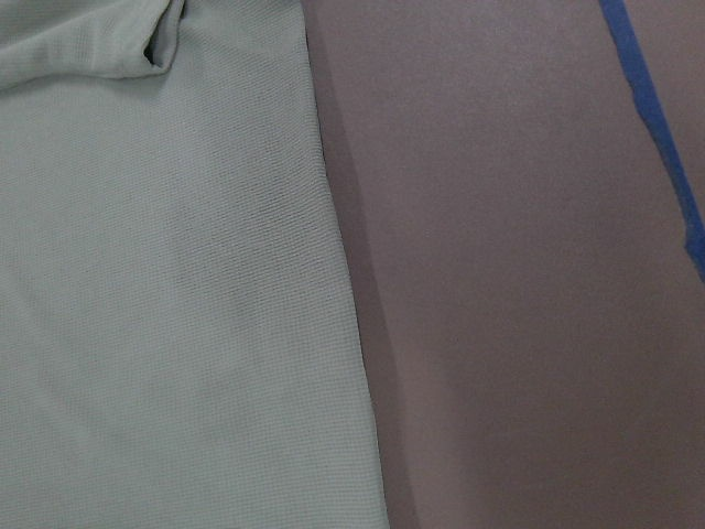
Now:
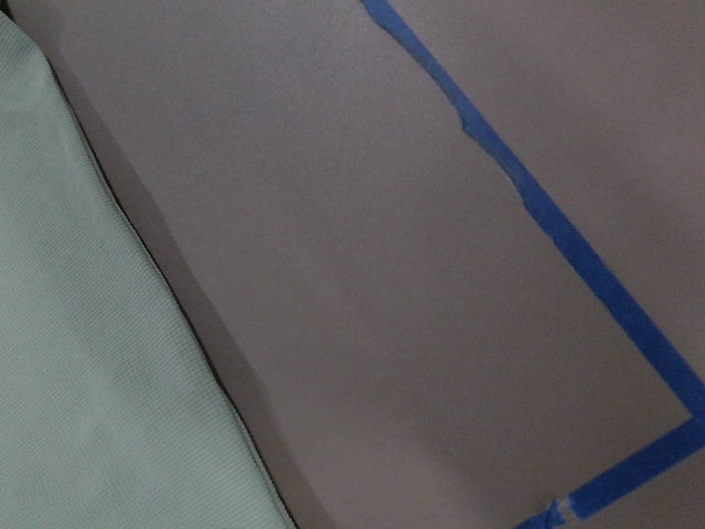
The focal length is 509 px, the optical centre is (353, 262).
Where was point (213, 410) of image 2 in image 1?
[356, 399]
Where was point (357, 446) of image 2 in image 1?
[472, 484]
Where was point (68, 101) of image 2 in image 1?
[310, 67]
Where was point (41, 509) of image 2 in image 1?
[163, 415]
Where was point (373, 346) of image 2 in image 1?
[521, 405]
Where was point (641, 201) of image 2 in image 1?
out of view
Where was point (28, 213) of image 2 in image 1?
[239, 153]
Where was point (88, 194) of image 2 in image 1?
[303, 160]
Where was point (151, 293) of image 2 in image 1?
[332, 273]
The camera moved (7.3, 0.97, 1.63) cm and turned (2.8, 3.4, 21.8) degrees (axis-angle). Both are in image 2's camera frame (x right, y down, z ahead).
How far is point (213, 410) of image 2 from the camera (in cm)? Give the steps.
Same point in image 1: (356, 399)
Lens distortion: small
Corrected for the turn = (356, 399) rotated by (-2.8, -3.4, -21.8) degrees = (382, 420)
Disparity in x = 382 - 213 = 169 px
Pixels from centre = 382 - 353 = 29 px
Depth = (focal length × move right - pixels from centre × move ahead) / disparity = (509 × 7.3 - 29 × 1.63) / 169 = (3715.7 - 47.27) / 169 = 3668.43 / 169 = 21.7 cm
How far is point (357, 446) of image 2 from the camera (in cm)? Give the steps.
Same point in image 1: (472, 484)
Lens distortion: small
Corrected for the turn = (472, 484) rotated by (-2.8, -3.4, -21.8) degrees = (522, 454)
Disparity in x = 522 - 357 = 165 px
Pixels from centre = 522 - 353 = 169 px
Depth = (focal length × move right - pixels from centre × move ahead) / disparity = (509 × 7.3 - 169 × 1.63) / 165 = (3715.7 - 275.47) / 165 = 3440.23 / 165 = 20.8 cm
